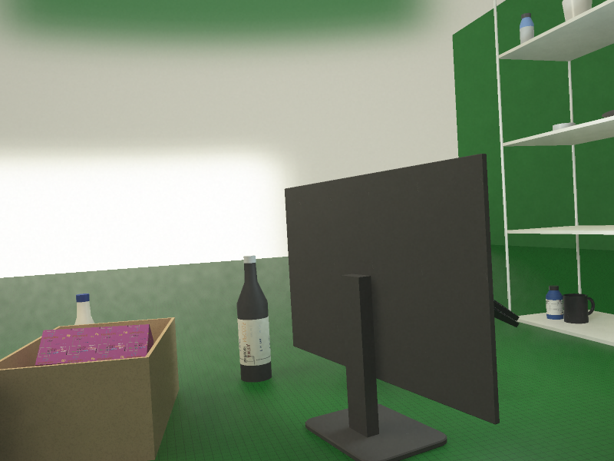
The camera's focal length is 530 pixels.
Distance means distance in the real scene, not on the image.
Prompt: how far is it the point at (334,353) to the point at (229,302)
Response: 165.0 centimetres

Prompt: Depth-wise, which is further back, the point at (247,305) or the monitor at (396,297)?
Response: The point at (247,305) sits farther back.

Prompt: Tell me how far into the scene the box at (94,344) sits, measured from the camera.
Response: It's 99.5 centimetres away.

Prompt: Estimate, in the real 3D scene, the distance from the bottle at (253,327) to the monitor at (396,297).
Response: Around 51.9 centimetres.

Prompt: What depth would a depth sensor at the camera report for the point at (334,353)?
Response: The camera is 102.3 centimetres from the point at (334,353).

